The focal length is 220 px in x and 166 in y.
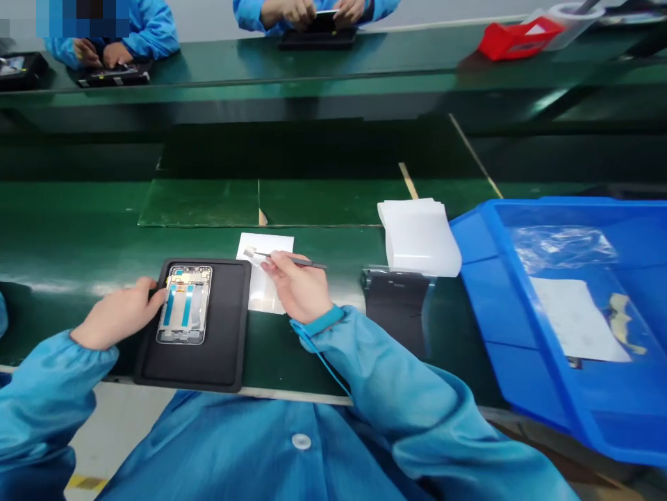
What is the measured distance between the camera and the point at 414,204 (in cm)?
48.4

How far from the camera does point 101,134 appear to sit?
78.8 cm

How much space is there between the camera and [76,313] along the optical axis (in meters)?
0.26

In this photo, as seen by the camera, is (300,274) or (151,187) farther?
(151,187)

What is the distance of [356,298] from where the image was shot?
0.42 metres

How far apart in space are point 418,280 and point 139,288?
0.43 meters

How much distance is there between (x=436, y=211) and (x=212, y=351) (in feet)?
1.62

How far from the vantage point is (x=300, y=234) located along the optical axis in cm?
42.0

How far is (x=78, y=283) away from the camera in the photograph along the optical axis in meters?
0.27

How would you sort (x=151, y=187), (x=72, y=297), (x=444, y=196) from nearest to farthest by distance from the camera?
1. (x=72, y=297)
2. (x=151, y=187)
3. (x=444, y=196)

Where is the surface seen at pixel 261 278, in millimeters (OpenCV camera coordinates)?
(-122, 66, 377)

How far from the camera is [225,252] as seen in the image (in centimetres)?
36.4

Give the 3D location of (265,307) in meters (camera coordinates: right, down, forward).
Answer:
(-0.108, 0.127, 0.358)

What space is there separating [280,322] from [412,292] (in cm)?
21.7

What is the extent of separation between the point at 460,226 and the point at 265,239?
1.059 ft

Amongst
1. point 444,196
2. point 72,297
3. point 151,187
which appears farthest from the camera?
point 444,196

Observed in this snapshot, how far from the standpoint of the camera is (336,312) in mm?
300

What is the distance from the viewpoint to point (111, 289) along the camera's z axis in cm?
28.2

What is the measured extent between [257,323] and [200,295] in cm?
11.3

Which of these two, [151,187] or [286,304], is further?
[151,187]

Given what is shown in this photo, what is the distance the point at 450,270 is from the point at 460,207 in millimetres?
167

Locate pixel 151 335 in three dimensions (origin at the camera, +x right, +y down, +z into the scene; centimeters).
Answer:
(-27.4, 18.3, 27.6)
